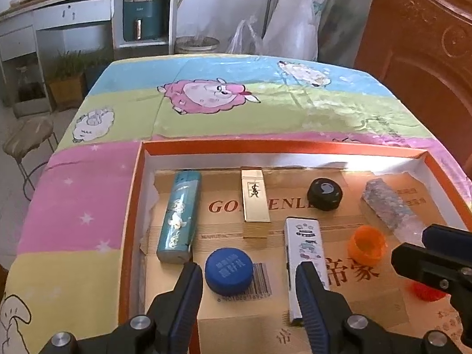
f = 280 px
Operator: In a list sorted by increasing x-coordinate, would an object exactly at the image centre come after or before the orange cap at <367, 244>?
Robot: before
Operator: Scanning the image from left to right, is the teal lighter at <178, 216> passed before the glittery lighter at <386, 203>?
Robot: yes
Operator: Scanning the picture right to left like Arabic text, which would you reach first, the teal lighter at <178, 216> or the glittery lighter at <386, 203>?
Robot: the glittery lighter
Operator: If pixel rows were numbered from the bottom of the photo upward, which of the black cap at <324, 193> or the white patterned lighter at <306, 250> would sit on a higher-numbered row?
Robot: the black cap
